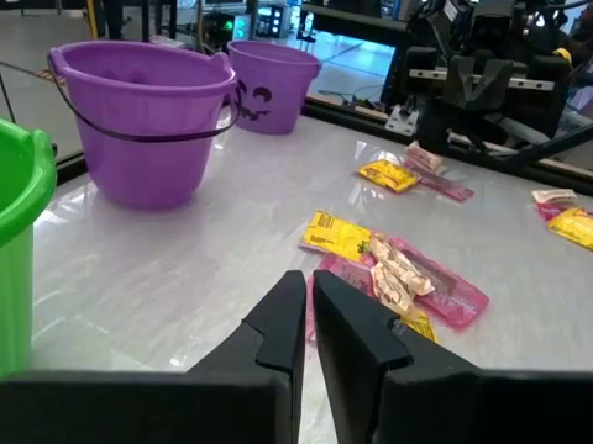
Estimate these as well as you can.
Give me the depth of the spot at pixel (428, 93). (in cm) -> About 56.3 centimeters
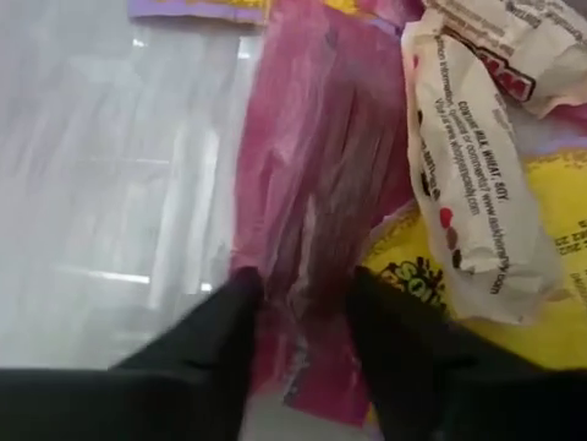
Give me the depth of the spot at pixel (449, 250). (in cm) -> About 7.8 centimeters
